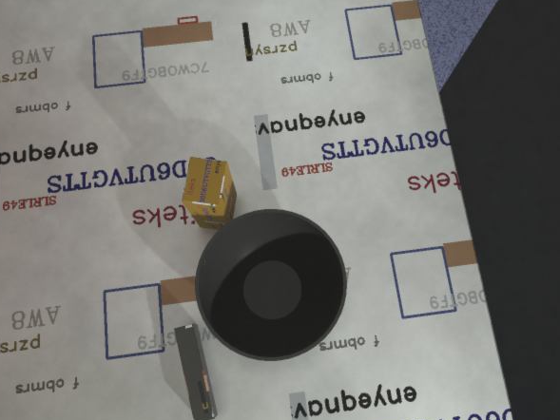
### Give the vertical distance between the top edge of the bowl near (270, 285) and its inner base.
About 0.06 meters.

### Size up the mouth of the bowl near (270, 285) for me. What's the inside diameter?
About 0.11 meters.

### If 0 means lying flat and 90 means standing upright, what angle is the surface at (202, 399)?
About 1 deg.

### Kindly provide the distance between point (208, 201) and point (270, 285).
About 0.11 meters.

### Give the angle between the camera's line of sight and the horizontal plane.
About 75 deg.

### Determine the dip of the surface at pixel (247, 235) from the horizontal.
About 61 deg.

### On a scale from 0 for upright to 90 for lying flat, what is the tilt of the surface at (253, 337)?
About 35 deg.

